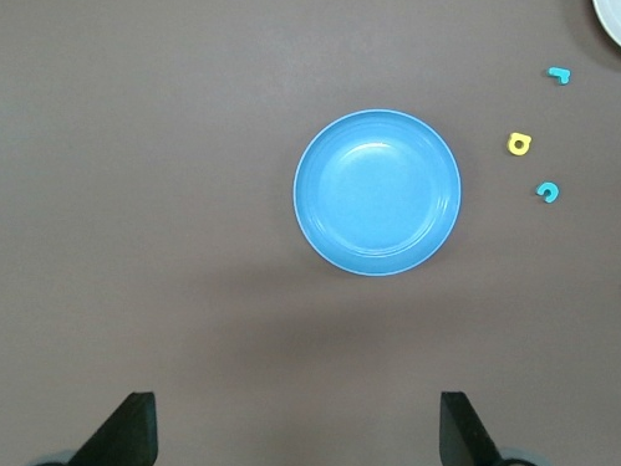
<question>what depth is point (484, 152) at
(A) 262 millimeters
(B) 576 millimeters</question>
<answer>B</answer>
<question>Please verify whether the lens is less than 1300 millimeters from point (401, 87).
(A) No
(B) Yes</question>
<answer>B</answer>
<question>Please tell me the depth of point (102, 106) as seen from the camera.
(A) 299 millimeters
(B) 79 millimeters
(C) 153 millimeters
(D) 583 millimeters</question>
<answer>D</answer>
<question>how far point (489, 384) from point (426, 129)
(A) 344 millimeters
(B) 554 millimeters
(C) 892 millimeters</question>
<answer>A</answer>
<question>depth of point (47, 272)
(A) 1031 millimeters
(B) 624 millimeters</question>
<answer>B</answer>
<question>Does point (489, 384) lie beyond 400 millimeters of the camera?
(A) Yes
(B) No</question>
<answer>A</answer>
<question>How far is point (401, 87) from point (462, 138)?
(A) 154 millimeters
(B) 246 millimeters
(C) 60 millimeters
(D) 96 millimeters</question>
<answer>D</answer>
